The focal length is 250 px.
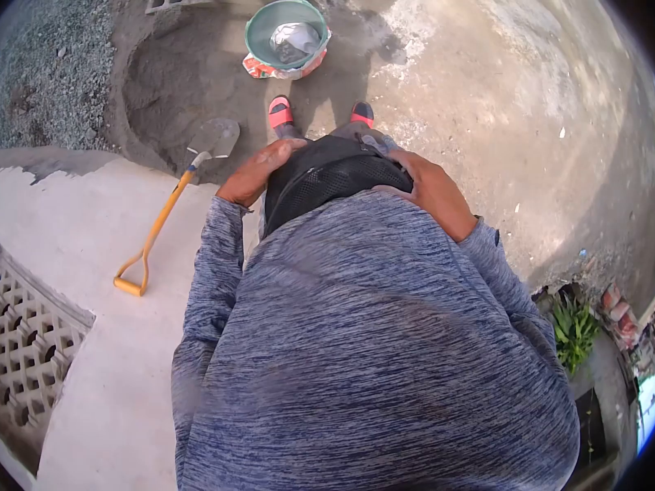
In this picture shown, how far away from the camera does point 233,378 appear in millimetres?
216

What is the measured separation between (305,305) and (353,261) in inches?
2.94

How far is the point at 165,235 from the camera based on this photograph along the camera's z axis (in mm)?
883

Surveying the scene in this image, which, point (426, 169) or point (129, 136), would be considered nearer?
point (426, 169)

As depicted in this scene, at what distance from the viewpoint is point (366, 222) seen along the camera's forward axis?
0.317 meters

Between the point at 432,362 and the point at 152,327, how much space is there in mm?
660

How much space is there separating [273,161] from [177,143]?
1256 millimetres

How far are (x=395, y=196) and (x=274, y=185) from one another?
0.208m

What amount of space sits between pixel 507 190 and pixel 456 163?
476 mm

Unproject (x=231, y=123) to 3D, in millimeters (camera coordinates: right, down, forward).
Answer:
(-495, -648, 1147)

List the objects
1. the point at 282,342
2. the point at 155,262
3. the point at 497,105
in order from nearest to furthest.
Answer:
the point at 282,342
the point at 155,262
the point at 497,105

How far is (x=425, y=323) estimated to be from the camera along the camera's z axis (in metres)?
0.208

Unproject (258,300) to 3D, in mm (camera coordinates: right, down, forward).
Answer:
(-83, 68, 295)

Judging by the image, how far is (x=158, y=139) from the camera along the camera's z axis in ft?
3.620

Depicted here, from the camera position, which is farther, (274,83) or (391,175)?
(274,83)

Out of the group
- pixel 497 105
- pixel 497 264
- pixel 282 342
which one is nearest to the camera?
pixel 282 342

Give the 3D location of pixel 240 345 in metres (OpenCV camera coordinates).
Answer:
(-0.095, 0.110, 0.251)

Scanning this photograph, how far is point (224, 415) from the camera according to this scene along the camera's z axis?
7.40 inches

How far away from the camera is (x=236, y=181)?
34.4cm

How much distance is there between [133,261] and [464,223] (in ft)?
2.983

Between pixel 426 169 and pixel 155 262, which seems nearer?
pixel 426 169

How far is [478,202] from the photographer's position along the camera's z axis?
56.71 inches

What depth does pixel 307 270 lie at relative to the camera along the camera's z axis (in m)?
0.310
